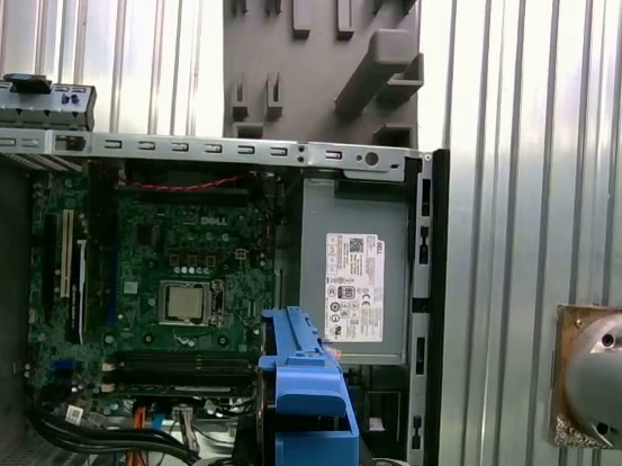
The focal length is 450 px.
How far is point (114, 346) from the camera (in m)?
0.444
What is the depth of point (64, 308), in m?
0.440
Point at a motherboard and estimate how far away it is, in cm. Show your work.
Position in the image: (153, 275)
Endpoints: (30, 281), (274, 289)
Apparent size = √((274 − 30)² + (289 − 281)²) = 244 px
Real size ≈ 24.3 cm
Depth = focal length × real size / apparent size = 450 × 24.3 / 244 = 44.8 cm
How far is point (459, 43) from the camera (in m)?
0.488
